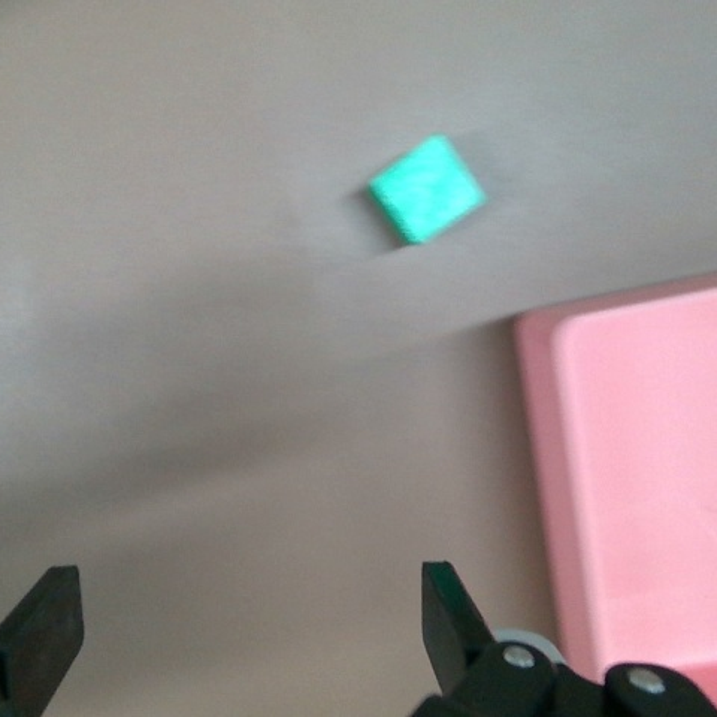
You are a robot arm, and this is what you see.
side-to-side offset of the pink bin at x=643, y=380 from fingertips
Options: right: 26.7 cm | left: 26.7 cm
right: 26.7 cm
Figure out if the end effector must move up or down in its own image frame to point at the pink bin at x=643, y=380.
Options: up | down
up
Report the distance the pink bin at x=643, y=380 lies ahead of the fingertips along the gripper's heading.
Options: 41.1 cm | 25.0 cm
25.0 cm
